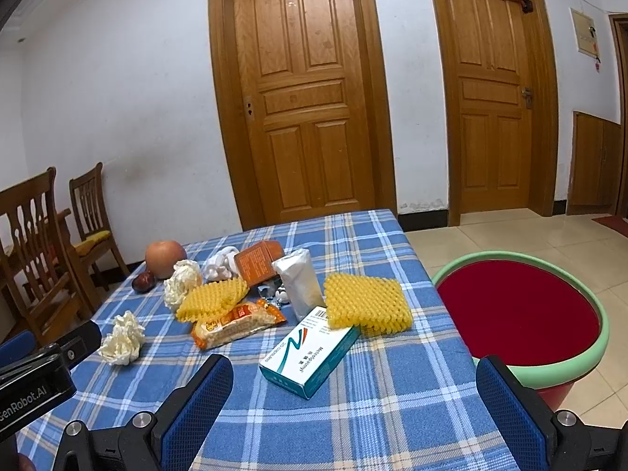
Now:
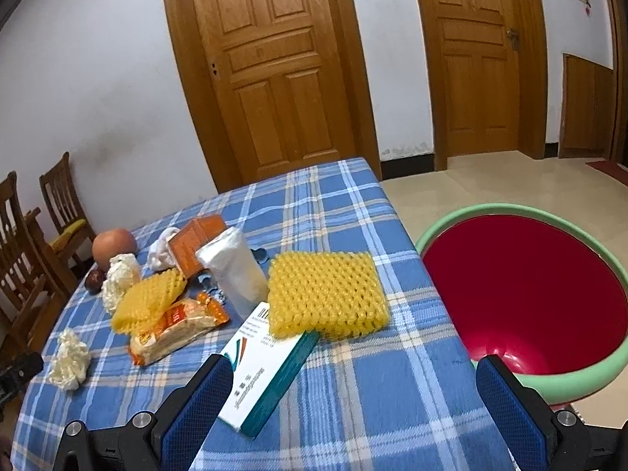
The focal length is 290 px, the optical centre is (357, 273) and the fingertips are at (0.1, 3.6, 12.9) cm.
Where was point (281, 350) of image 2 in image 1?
[335, 337]
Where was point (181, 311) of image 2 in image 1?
[246, 309]
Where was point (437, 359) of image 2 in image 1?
[446, 350]
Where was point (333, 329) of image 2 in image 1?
[373, 325]
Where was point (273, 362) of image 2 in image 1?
[328, 344]
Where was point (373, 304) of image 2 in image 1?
[401, 310]
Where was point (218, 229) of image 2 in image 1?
[277, 252]
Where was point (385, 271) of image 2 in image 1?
[408, 295]
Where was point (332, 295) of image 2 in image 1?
[373, 303]
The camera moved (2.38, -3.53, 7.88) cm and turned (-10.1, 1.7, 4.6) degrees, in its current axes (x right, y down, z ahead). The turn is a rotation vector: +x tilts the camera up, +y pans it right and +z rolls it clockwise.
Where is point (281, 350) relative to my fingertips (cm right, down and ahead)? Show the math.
In image 1: (335, 337)
Lens distortion: small
Without the rotation = (335, 337) rotated by (10.1, -1.7, -4.6) degrees = (330, 287)
Disparity in y = 287 - 350 = -63 px
Pixels from centre = 287 - 273 = 14 px
Depth = (focal length * move down - pixels from centre * move ahead) / disparity = (290 * (-3.53) - 14 * 7.88) / (-63) = (-1023.7 - 110.32) / (-63) = -1134.02 / (-63) = 18.0 cm
Right of the camera ~ -4.9 cm
Down from the camera ~ 5.0 cm
From the fingertips = (right, down, depth) - fingertips = (-4.9, 5.0, 18.0) - (0.1, 3.6, 12.9) = (-5.0, 1.4, 5.1) cm
Between the fingers? no
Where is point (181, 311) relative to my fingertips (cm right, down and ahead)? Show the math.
In image 1: (246, 309)
Lens distortion: too large to triangulate
Estimated depth ~ 21.1 cm
Right of the camera ~ -14.8 cm
Down from the camera ~ 3.2 cm
From the fingertips = (right, down, depth) - fingertips = (-14.8, 3.2, 21.1) - (0.1, 3.6, 12.9) = (-14.9, -0.4, 8.2) cm
Between the fingers? no
